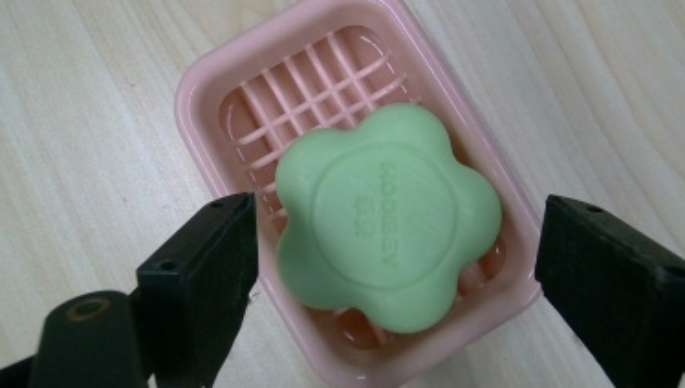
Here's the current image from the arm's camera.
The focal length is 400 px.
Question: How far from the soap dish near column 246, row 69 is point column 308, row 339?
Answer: 9.0 cm

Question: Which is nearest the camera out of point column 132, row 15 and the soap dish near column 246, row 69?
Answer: the soap dish near column 246, row 69

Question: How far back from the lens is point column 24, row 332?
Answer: 16.1 cm

